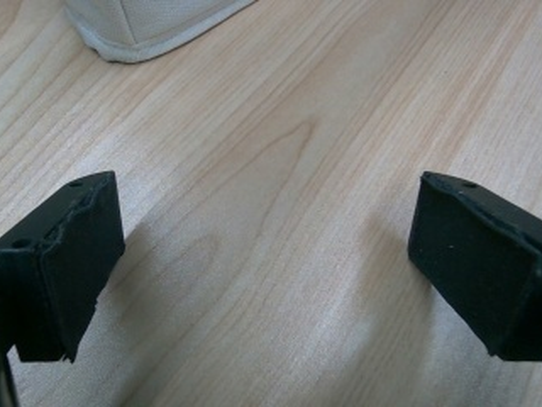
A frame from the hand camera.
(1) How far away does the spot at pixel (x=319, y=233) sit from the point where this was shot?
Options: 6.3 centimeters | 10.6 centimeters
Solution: 10.6 centimeters
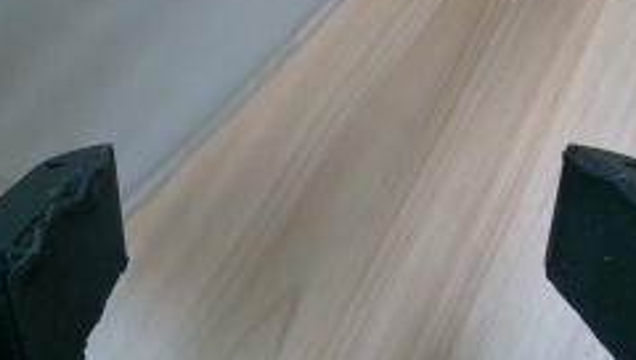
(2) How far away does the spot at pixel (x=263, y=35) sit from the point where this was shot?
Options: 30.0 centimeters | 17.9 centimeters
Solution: 17.9 centimeters
